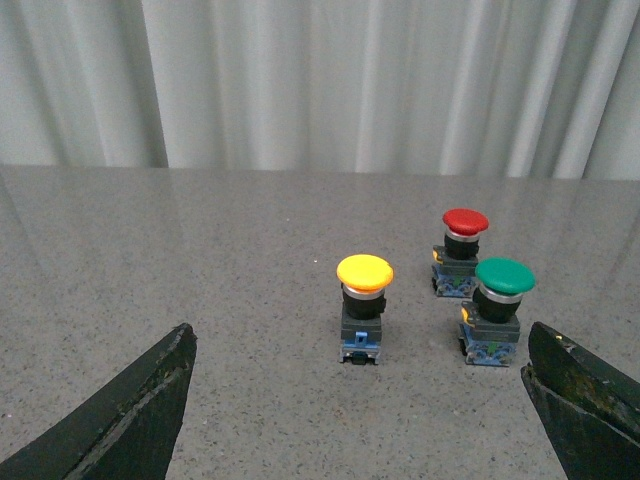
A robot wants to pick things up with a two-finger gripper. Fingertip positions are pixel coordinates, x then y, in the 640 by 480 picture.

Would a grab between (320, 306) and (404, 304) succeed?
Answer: Yes

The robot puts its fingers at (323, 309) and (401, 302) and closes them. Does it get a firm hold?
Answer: Yes

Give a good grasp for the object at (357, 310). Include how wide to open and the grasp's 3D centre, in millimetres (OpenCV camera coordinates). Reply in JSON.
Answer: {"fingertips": [[321, 301], [405, 308]], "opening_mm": 61, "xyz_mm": [31, 43, 289]}

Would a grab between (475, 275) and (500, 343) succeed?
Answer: Yes

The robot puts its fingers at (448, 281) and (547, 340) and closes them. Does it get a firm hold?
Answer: Yes

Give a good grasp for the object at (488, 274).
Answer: [[453, 294], [541, 319]]

